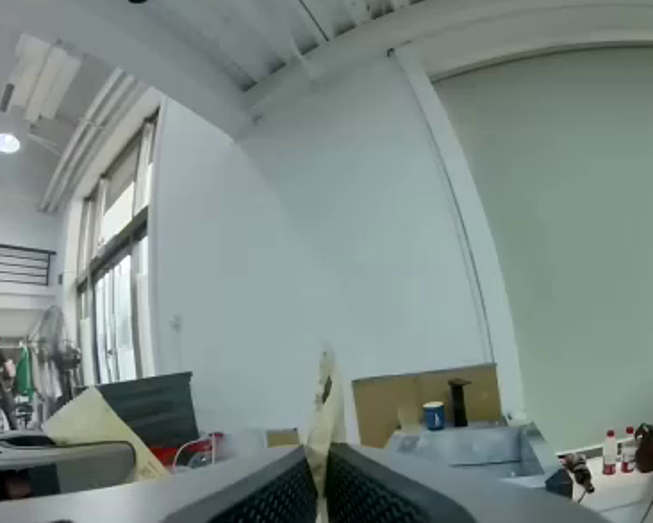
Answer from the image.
Q1. depth of the small blue cup seen at (432, 418)
1: 0.55 m
2: 1.53 m
3: 1.09 m
4: 0.78 m
A1. 4

Q2. Depth reading at the surface at (234, 309)?
1: 4.80 m
2: 2.74 m
3: 1.57 m
4: 0.89 m
A2. 3

Q3. between the surface at (411, 513) and the surface at (489, 441) which is further from camera
1: the surface at (489, 441)
2: the surface at (411, 513)
A3. 1

Q4. For this image, determine the depth of the surface at (405, 88).
1: 0.77 m
2: 2.35 m
3: 0.44 m
4: 1.34 m
A4. 4

Q5. What is the depth value of the surface at (118, 275)?
1: 9.02 m
2: 3.32 m
3: 5.47 m
4: 2.01 m
A5. 2

Q6. Depth of the surface at (86, 306) from the viewer?
1: 1.82 m
2: 18.47 m
3: 8.52 m
4: 3.93 m
A6. 4

Q7. Judge whether the surface at (232, 284) lies more than 3 m away from the camera.
1: No
2: Yes
A7. 1

